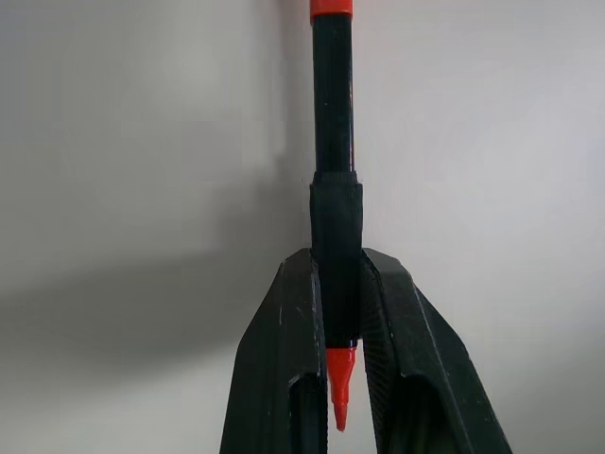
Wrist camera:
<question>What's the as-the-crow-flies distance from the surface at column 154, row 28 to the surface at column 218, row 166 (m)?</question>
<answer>~0.037 m</answer>
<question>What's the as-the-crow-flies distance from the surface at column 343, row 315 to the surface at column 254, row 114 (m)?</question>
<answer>~0.056 m</answer>
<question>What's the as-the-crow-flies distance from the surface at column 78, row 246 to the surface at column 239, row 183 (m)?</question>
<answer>~0.043 m</answer>
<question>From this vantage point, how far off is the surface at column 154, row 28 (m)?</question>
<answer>~0.090 m</answer>
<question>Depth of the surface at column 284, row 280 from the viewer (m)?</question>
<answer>~0.079 m</answer>
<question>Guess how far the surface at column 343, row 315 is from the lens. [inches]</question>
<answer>~3.6 in</answer>
